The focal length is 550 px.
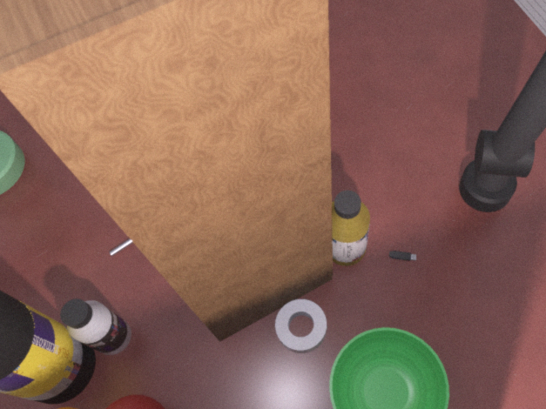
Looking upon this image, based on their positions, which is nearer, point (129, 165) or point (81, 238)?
point (129, 165)

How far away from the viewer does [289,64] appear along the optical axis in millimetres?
325

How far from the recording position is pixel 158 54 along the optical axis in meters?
0.273

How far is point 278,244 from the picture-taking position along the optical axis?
53.4 cm

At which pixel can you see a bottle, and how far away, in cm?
[96, 325], 62.7 cm

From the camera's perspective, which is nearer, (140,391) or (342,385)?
(342,385)

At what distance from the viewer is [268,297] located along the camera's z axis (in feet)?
2.127

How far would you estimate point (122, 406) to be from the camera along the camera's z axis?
0.607 m

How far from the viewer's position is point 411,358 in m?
0.647

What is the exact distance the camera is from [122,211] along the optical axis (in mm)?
365

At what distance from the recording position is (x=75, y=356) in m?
0.648

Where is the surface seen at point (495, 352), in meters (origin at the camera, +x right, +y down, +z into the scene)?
(0.270, 0.180, 0.653)

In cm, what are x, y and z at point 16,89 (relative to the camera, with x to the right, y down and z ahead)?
(-11.3, -5.1, 25.1)

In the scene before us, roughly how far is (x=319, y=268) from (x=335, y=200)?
0.296ft

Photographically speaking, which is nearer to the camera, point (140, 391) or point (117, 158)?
point (117, 158)

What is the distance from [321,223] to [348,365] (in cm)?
20.4

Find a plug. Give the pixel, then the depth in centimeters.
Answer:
(402, 256), 71.3 centimeters

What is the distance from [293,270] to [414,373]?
0.196m

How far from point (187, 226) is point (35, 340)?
251 mm
